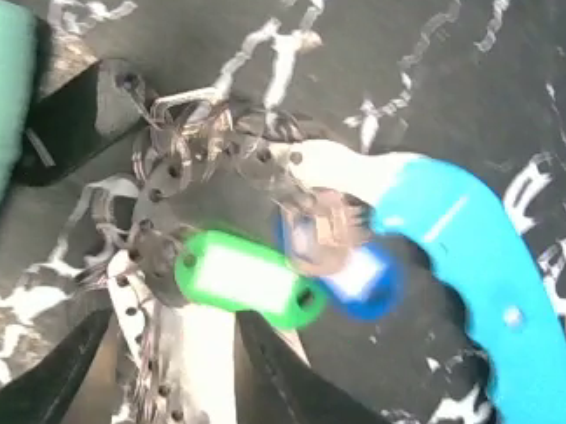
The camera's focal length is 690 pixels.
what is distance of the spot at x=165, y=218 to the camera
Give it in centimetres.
20 centimetres.
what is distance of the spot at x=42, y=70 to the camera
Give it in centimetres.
19 centimetres.
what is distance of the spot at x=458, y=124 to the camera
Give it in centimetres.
22 centimetres.
